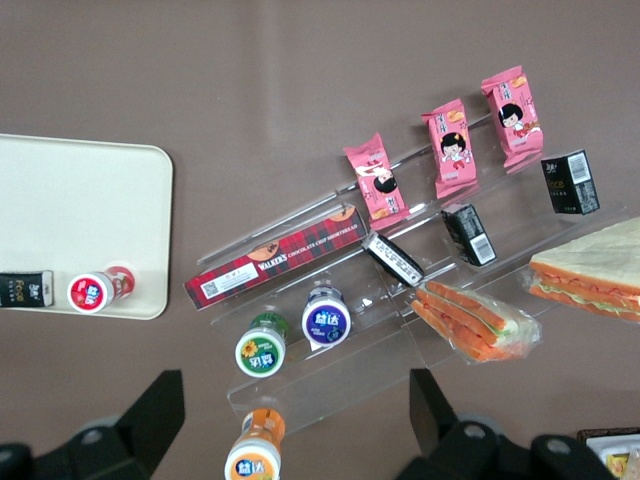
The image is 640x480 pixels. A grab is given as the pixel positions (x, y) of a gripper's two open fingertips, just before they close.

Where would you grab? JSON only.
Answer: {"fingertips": [[90, 264], [111, 313]]}

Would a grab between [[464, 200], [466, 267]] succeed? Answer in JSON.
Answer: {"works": false, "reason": "blocked"}

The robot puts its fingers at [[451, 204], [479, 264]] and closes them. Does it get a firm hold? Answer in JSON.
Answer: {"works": false, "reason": "blocked"}

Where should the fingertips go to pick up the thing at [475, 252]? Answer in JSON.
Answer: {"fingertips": [[434, 222], [496, 246]]}

